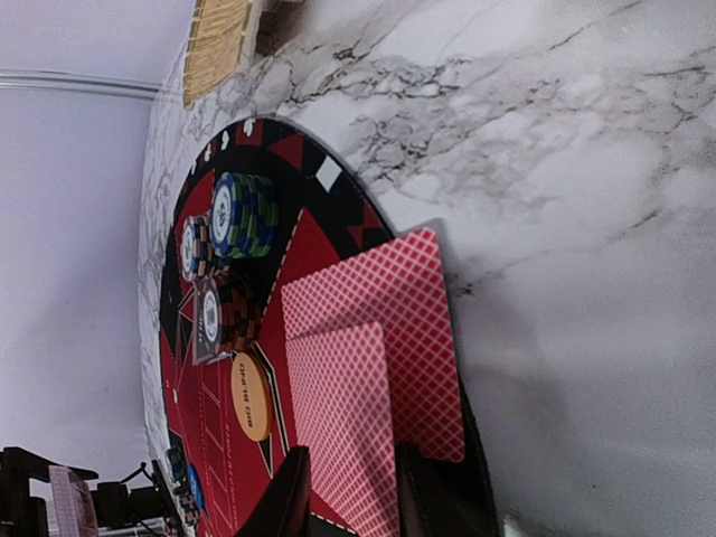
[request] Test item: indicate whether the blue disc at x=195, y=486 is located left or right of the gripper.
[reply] In this image, the blue disc at x=195, y=486 sits on the gripper's left.
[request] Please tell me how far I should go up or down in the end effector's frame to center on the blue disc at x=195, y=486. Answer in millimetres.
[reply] The up/down move of the end effector in its own frame that lines it up with the blue disc at x=195, y=486 is 249 mm down.
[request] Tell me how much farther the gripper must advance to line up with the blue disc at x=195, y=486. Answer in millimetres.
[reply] The axial distance from the jaws to the blue disc at x=195, y=486 is 131 mm.
